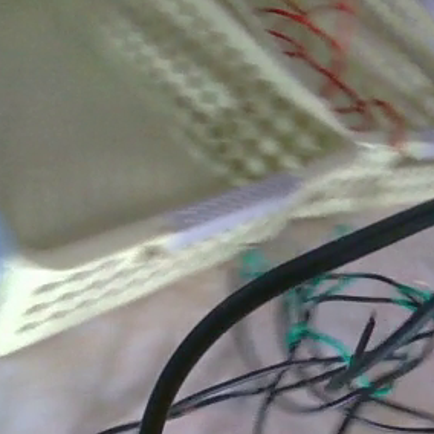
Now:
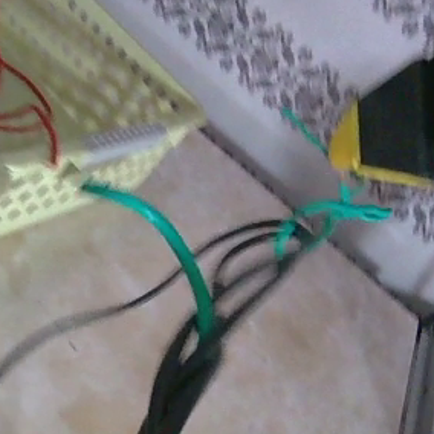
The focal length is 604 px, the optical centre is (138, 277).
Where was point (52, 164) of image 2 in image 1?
[396, 148]
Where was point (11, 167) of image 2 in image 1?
[361, 144]
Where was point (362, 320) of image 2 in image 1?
out of view
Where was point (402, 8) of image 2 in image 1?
out of view
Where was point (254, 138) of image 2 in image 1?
out of view
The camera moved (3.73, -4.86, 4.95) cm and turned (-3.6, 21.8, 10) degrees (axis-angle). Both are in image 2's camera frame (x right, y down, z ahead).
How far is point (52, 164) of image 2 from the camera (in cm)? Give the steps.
Same point in image 1: (396, 148)
Lens distortion: small
With the camera's turn undone = (396, 148) rotated by (3.6, -21.8, -10) degrees = (128, 98)
Parallax in x = 128 - 52 = 76 px
Pixels from centre = 128 - 138 = -10 px
Depth = (focal length * move right - pixels from centre * move ahead) / parallax = (604 * 3.73 - (-10) * 4.95) / 76 = (2252.92 - (-49.5)) / 76 = 2302.42 / 76 = 30.3 cm
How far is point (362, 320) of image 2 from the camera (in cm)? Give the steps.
Same point in image 1: out of view, so can't triangulate
Depth by eye ≈ 52.2 cm
